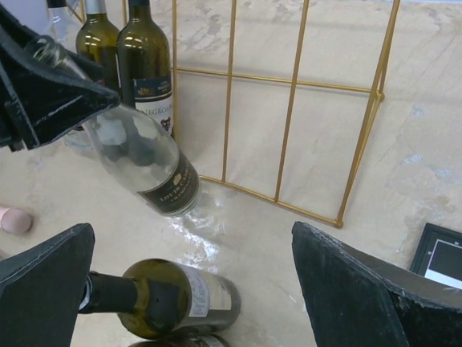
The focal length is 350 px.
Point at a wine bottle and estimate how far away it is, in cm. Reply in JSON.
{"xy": [143, 41], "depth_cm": 45.5}
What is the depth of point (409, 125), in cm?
46.4
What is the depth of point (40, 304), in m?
0.084
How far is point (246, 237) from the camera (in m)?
0.501
